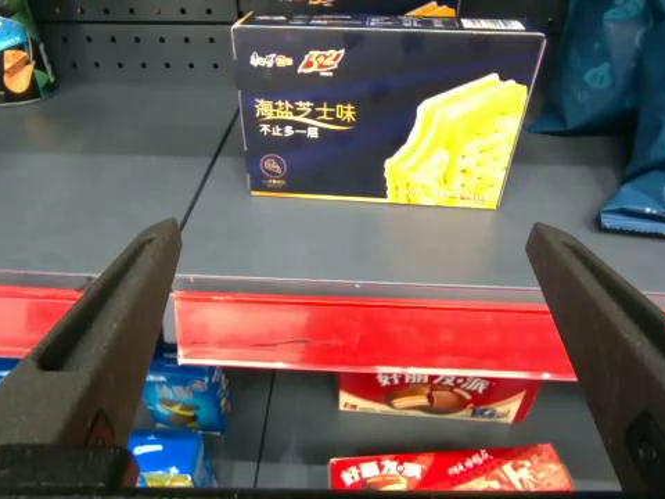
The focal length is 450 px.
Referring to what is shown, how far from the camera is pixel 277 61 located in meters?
0.267

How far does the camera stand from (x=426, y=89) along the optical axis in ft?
0.915

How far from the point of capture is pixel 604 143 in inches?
15.86

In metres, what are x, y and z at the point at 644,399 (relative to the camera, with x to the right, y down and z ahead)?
(0.054, 0.026, 0.079)

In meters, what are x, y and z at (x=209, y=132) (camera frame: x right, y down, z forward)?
(-0.108, -0.103, 0.395)

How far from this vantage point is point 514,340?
24.7cm

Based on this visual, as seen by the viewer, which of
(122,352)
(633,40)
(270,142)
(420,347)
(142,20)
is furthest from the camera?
(142,20)

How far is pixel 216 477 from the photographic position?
56.4 centimetres

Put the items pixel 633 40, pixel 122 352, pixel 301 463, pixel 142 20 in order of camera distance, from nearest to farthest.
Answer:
pixel 122 352
pixel 633 40
pixel 142 20
pixel 301 463

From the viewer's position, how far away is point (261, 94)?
0.280 meters

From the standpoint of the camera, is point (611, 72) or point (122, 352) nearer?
point (122, 352)

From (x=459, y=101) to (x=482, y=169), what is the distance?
55 millimetres

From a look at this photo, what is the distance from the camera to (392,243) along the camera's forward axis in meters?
0.285

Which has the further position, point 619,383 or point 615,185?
point 615,185

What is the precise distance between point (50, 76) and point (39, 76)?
0.049 ft

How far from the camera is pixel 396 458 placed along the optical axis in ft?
1.641

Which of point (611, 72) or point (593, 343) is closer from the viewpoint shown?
point (593, 343)

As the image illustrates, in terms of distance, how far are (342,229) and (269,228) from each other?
47 mm

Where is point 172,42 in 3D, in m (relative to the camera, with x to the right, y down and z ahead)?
(-0.164, -0.213, 0.458)

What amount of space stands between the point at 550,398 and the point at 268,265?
1.904ft

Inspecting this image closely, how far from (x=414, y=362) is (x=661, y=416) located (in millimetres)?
183

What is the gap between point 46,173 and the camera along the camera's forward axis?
0.332 meters

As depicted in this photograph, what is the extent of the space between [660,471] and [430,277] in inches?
7.29
